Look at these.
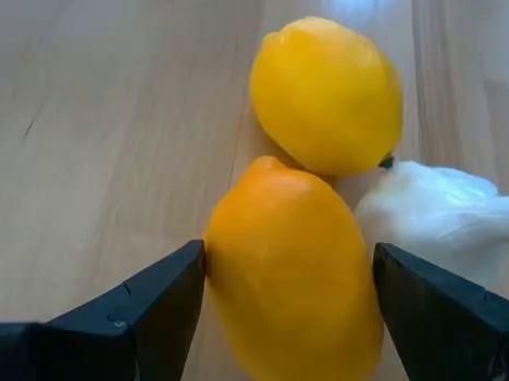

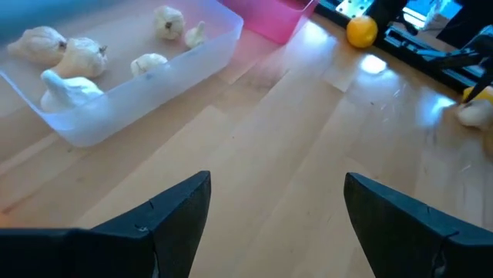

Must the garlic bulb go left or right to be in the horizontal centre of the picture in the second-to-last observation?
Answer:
left
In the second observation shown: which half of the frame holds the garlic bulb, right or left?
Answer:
left
